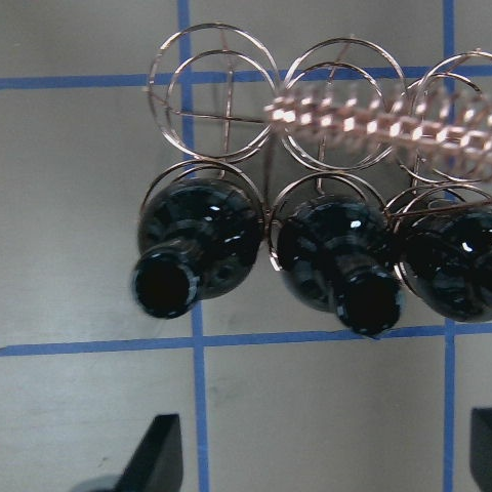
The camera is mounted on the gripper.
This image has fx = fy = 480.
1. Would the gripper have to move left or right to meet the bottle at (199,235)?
left
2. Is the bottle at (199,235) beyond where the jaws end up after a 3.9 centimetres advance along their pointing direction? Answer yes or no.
yes
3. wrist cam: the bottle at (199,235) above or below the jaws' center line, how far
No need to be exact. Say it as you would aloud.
up six centimetres
